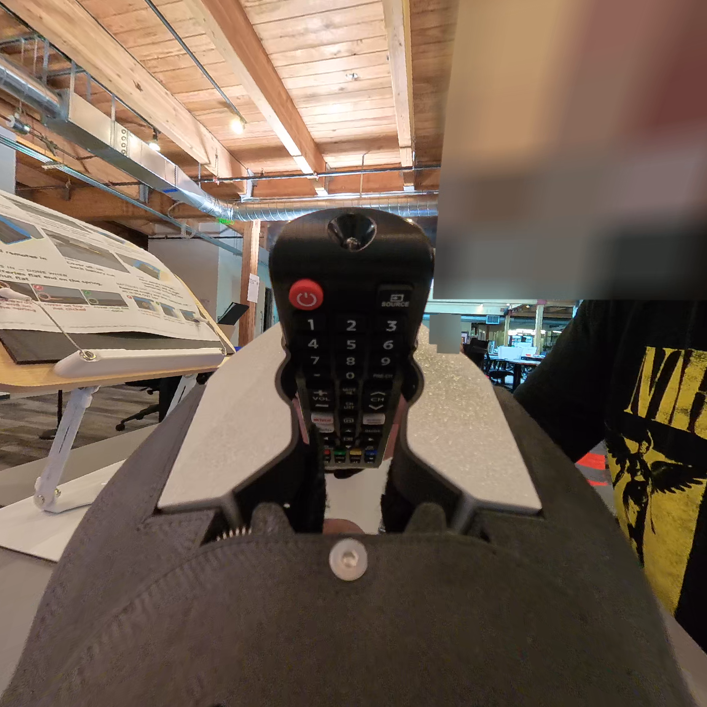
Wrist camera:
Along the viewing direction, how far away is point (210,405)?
Roughly 83 mm

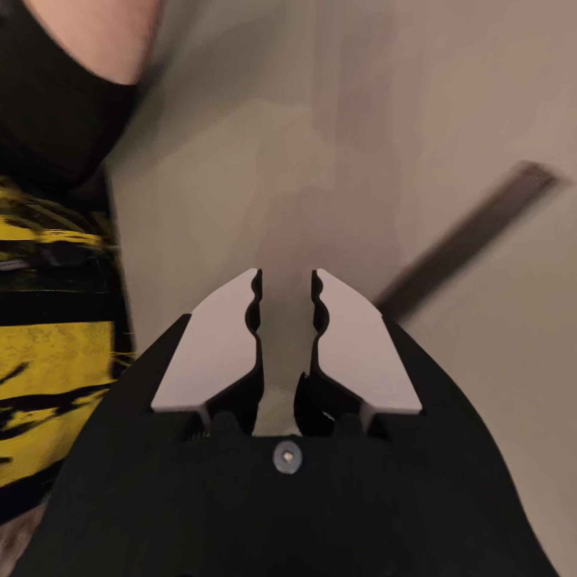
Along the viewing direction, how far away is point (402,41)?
Roughly 148 mm

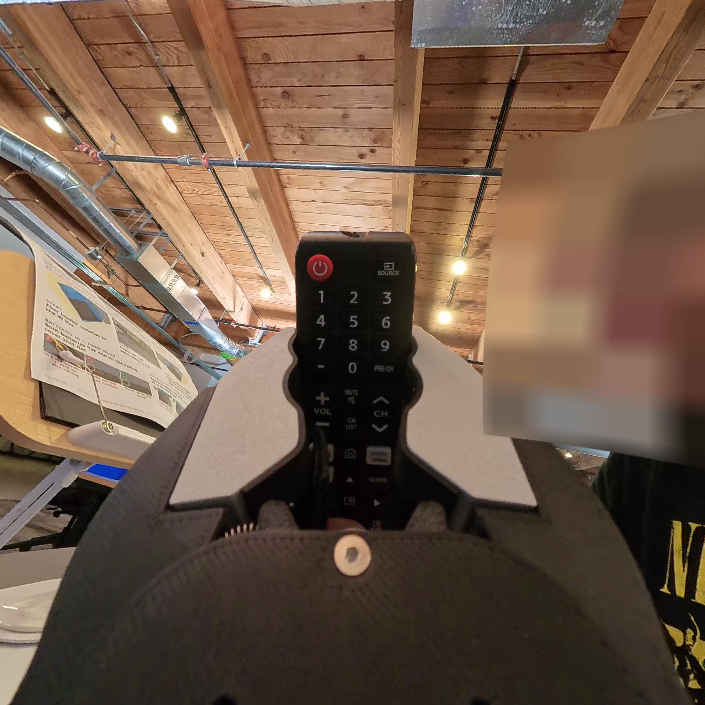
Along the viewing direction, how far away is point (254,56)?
Roughly 2047 mm

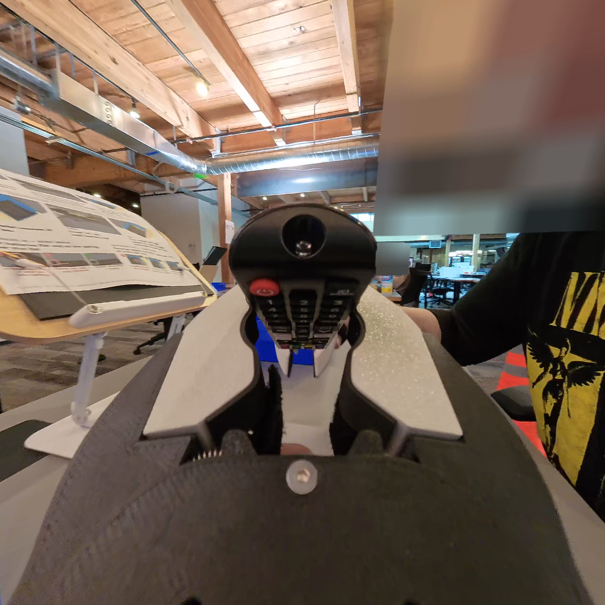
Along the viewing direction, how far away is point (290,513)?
Roughly 44 mm

